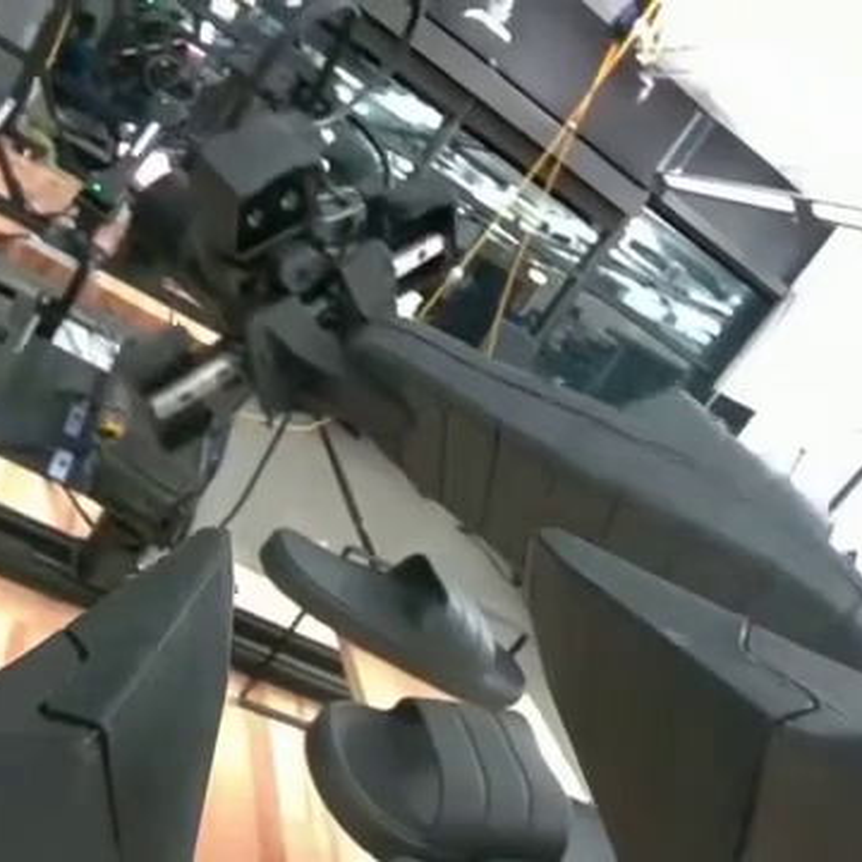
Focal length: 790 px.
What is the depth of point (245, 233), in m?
0.340
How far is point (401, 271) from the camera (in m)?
0.371
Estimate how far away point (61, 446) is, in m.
2.236
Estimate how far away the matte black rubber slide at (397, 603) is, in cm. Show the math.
Real size ~ 21.6 cm
Edges: (270, 536), (520, 669)
Apparent size = sqrt((520 - 270)**2 + (669 - 536)**2) = 283 px
Depth = focal length * real size / apparent size = 790 * 21.6 / 283 = 60.3 cm
